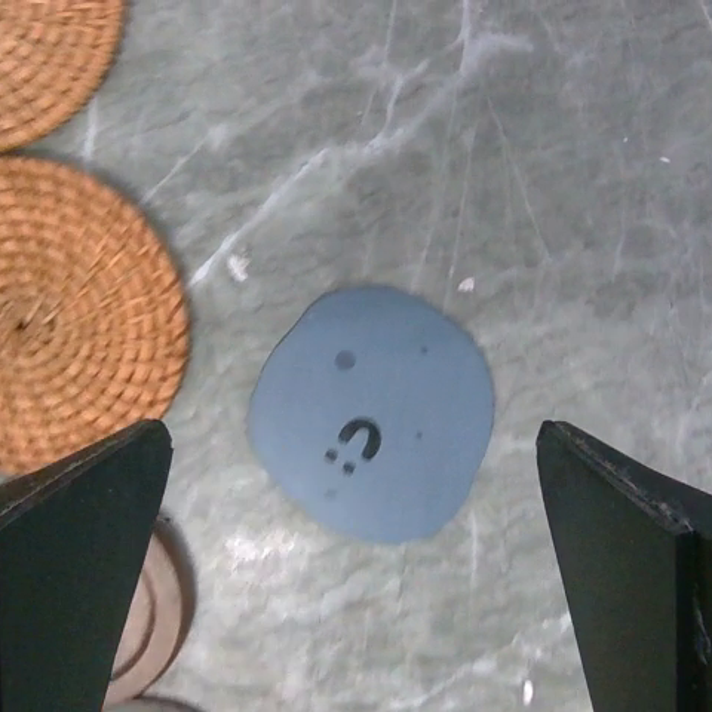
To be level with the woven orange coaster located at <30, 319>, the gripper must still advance 0.06 meters.
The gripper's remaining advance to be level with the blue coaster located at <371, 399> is 0.05 meters.
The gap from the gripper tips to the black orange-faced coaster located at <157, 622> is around 0.13 meters.
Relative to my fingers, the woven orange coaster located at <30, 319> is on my left.
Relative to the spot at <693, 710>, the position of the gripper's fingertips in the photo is higher.
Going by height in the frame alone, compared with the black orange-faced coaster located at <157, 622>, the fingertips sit higher.
